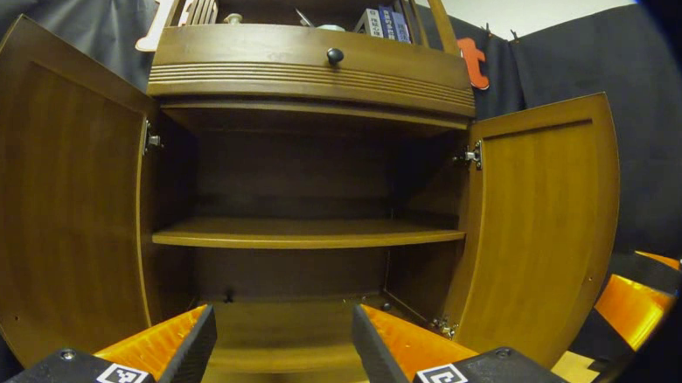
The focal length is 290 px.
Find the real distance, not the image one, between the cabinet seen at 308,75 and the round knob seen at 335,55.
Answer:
5.3 cm
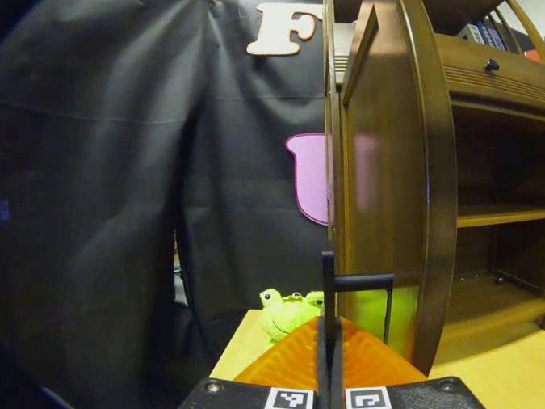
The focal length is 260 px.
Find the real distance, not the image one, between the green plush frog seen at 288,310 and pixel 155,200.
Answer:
34.7 cm
